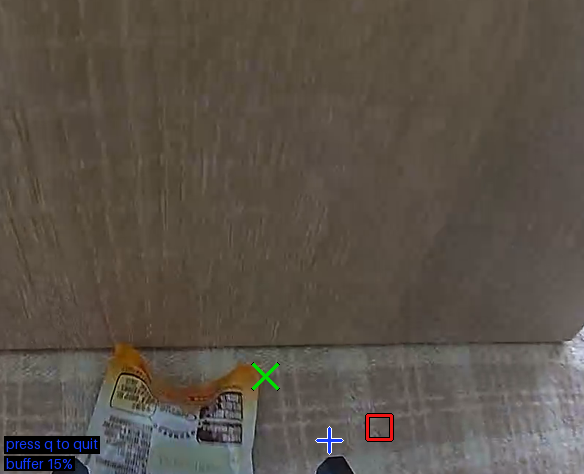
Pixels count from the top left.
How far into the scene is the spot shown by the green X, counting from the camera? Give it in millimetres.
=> I'd estimate 144 millimetres.
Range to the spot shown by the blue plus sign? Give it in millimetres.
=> It's about 135 millimetres away.
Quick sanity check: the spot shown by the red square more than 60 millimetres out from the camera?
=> yes
